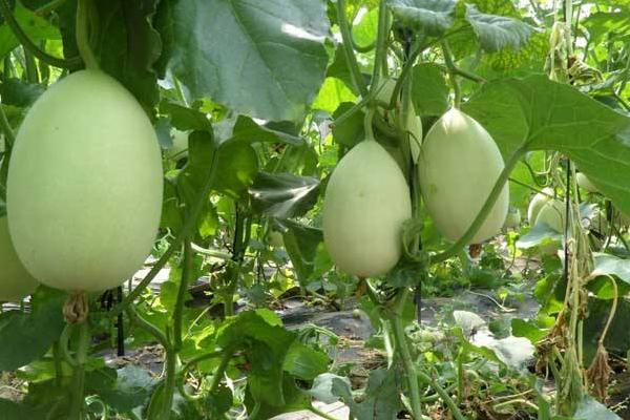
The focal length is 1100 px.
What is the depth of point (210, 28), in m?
0.887
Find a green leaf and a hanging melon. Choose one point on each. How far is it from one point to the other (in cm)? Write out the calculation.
Green leaf: pixel (259, 353), depth ≈ 137.8 cm
Hanging melon: pixel (85, 184), depth ≈ 85.3 cm
Offset across the image ≈ 22.6 cm
Depth offset = 137.8 - 85.3 = 52.5 cm
Straight-line distance = √(offset across the image² + depth offset²) = √(22.6² + 52.5²) = 57.2 cm
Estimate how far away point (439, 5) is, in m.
1.061
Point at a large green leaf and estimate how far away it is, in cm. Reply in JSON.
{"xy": [284, 194], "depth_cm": 134.1}
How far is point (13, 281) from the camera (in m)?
1.061
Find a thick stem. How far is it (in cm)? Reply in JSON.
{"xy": [176, 242], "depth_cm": 112.2}
